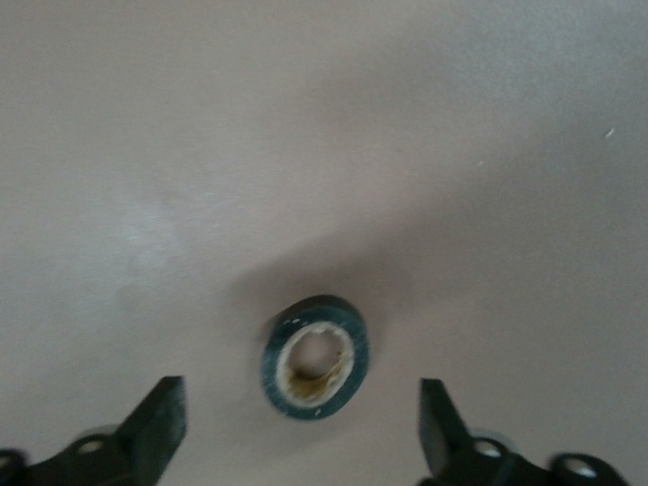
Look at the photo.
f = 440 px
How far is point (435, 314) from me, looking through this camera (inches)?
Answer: 8.3
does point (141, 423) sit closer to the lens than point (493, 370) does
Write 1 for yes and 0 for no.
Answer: 1
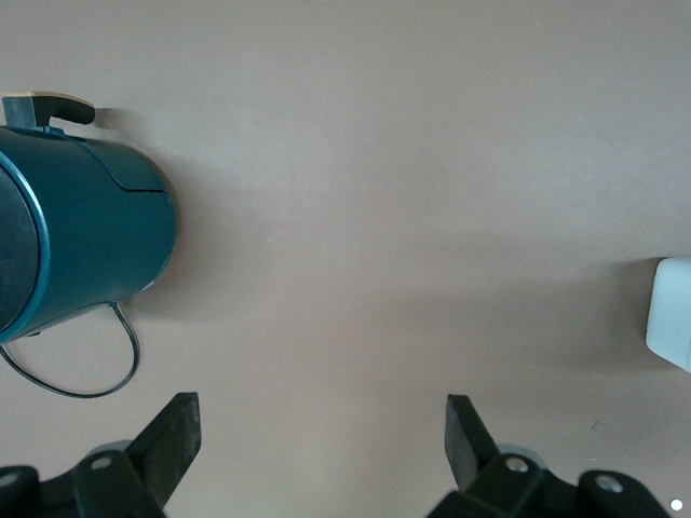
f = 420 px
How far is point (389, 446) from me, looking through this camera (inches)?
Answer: 25.8
